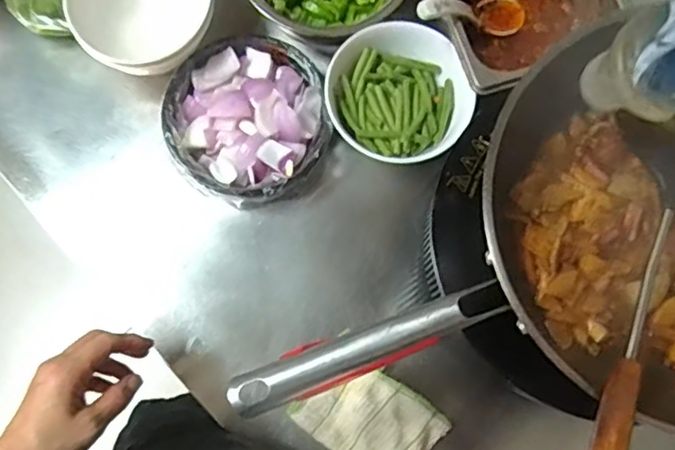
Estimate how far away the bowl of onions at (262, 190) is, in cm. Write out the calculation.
Endpoints: (248, 34), (248, 208)
Actual size ≈ 18.1 cm
Size in pixels = 208 − 34 = 174 px
Focal length ≈ 590 px
Depth = focal length × actual size ÷ size in pixels = 590 × 18.1 ÷ 174 = 61.4 cm
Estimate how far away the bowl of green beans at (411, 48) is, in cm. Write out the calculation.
Endpoints: (325, 94), (476, 94)
Actual size ≈ 15.0 cm
Size in pixels = 476 − 325 = 151 px
Depth = focal length × actual size ÷ size in pixels = 590 × 15.0 ÷ 151 = 58.6 cm
